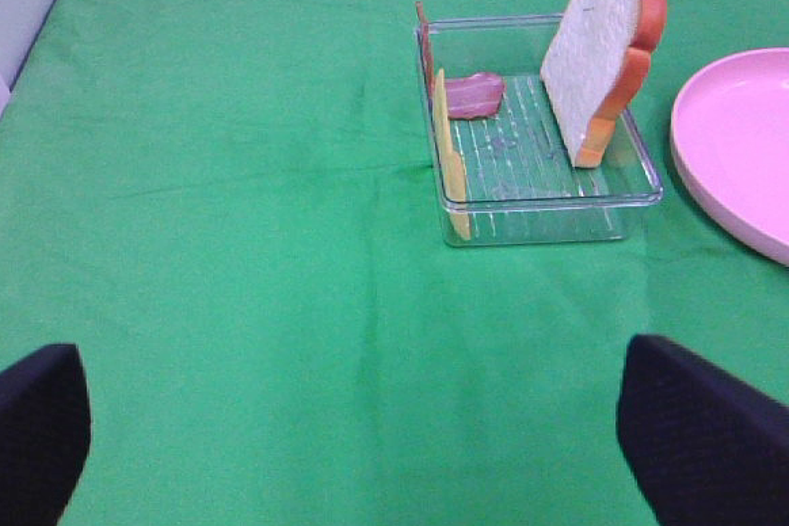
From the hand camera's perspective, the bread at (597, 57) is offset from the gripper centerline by 0.9 centimeters up.
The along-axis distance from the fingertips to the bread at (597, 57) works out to 34.9 centimeters.
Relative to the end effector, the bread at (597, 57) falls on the right.
